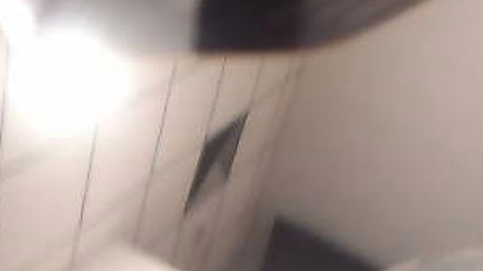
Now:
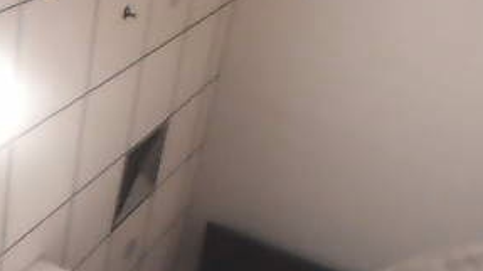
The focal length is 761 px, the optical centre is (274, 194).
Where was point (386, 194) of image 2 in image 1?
[459, 205]
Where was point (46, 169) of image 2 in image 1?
[127, 152]
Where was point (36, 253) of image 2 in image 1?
[111, 232]
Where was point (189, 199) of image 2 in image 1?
[260, 191]
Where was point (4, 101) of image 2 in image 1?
[95, 84]
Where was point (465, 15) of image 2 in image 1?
out of view
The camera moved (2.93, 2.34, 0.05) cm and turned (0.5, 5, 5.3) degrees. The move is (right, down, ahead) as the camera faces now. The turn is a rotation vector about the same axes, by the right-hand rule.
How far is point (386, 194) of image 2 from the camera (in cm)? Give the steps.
Same point in image 1: (459, 205)
Lens distortion: small
With the camera's turn undone = (459, 205) rotated by (-0.5, -5, -5.3) degrees = (391, 198)
Parallax in x = 391 − 386 = 5 px, too small to triangulate
Depth by eye ≈ 489.8 cm
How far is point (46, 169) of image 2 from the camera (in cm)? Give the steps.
Same point in image 1: (127, 152)
Lens distortion: small
With the camera's turn undone = (127, 152) rotated by (-0.5, -5, -5.3) degrees = (54, 175)
Parallax in x = 54 − 46 = 8 px, too small to triangulate
Depth by eye ≈ 304.1 cm
